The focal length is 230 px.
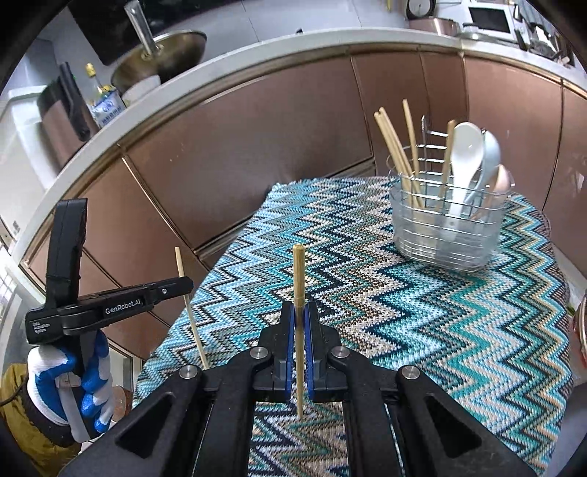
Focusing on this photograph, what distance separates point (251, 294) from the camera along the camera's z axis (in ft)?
1.099

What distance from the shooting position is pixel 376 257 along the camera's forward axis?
30.6 cm

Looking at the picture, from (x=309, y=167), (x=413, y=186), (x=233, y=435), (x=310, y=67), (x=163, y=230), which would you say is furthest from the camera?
(x=309, y=167)

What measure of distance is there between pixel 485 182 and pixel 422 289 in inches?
5.88

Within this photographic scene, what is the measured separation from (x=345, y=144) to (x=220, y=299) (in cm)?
48.2

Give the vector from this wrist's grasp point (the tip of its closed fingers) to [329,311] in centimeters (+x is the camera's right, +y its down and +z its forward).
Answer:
(3.7, 4.0, 14.5)

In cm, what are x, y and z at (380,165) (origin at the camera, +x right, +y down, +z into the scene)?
(25.4, -26.1, 63.3)

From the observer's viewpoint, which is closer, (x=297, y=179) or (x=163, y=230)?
(x=163, y=230)

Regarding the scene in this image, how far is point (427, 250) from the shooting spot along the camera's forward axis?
0.250 m

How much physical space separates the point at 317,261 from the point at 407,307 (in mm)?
148

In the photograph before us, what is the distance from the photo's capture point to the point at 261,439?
0.590 feet

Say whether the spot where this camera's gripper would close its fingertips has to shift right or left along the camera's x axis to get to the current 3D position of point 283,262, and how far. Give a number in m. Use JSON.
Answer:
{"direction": "left", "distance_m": 0.025}

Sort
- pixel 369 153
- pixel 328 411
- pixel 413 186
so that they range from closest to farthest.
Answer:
pixel 328 411, pixel 413 186, pixel 369 153

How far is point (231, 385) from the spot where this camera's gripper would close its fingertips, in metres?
0.074

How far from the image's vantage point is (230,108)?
15.25 inches

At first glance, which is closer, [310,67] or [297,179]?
[310,67]

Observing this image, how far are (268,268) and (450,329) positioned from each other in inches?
10.92

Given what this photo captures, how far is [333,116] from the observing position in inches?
19.12

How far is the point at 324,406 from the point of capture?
0.193 metres

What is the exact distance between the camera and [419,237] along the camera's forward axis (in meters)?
0.245

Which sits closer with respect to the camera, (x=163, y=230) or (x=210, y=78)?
(x=210, y=78)

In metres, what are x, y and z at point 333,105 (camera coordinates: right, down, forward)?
(0.085, -0.353, 0.466)

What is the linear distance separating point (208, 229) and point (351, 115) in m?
0.468

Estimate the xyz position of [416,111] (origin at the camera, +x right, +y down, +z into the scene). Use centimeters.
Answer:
(37.7, -44.5, 55.6)

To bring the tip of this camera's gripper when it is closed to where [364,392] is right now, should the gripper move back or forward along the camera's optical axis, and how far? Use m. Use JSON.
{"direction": "back", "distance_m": 0.075}

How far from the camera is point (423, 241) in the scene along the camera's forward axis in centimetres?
24.5

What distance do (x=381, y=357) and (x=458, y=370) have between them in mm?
90
